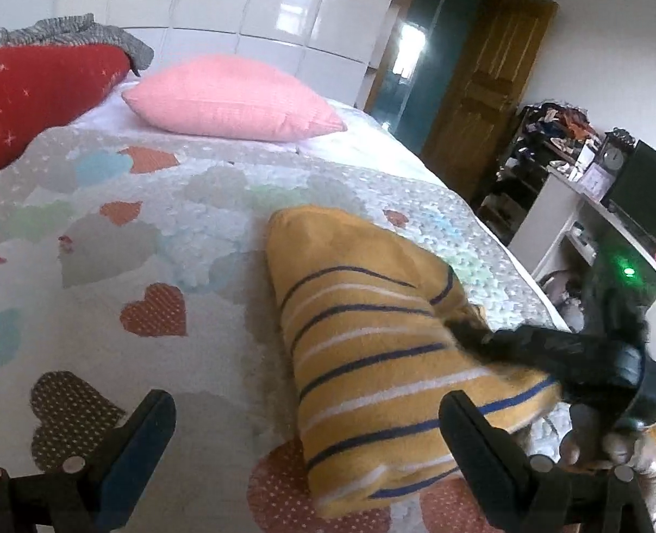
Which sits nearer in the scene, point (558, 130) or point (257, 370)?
point (257, 370)

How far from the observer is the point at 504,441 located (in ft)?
0.23

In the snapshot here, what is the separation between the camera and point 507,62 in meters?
1.99

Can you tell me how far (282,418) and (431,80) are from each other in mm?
3290

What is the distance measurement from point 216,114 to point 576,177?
1.94m

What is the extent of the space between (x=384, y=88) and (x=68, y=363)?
3.11 metres

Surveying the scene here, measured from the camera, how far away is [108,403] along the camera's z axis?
158 mm

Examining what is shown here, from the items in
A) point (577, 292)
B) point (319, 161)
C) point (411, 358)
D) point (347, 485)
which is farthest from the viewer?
point (577, 292)

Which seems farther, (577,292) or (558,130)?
(558,130)

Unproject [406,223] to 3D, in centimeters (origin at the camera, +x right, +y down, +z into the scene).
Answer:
(11.7, -6.5, 48.5)

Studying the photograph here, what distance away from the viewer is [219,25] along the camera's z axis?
144.6 centimetres

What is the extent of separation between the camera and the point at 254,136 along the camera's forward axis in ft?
1.81

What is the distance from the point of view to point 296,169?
509mm

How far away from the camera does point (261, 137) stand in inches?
22.11

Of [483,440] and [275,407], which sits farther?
[275,407]

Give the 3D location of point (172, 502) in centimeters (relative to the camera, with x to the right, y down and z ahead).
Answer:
(-8.0, 12.1, 12.6)

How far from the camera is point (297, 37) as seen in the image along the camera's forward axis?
1.62m

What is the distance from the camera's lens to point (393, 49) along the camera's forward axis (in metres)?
2.36

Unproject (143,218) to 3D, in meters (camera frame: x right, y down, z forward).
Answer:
(-0.195, -0.055, 0.315)

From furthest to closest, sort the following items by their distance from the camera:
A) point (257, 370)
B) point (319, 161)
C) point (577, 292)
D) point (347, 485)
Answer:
1. point (577, 292)
2. point (319, 161)
3. point (257, 370)
4. point (347, 485)

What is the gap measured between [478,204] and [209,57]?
2203 millimetres

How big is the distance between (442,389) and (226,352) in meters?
0.14

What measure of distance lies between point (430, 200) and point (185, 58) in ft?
5.67
